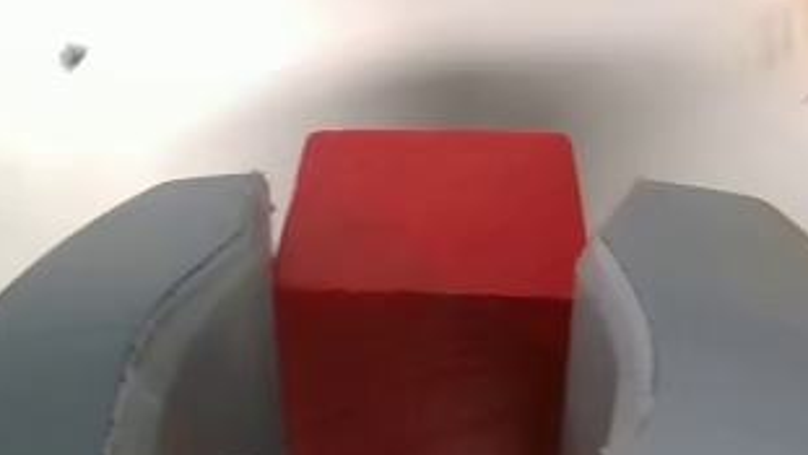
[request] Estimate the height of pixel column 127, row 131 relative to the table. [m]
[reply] It's 0.000 m up.
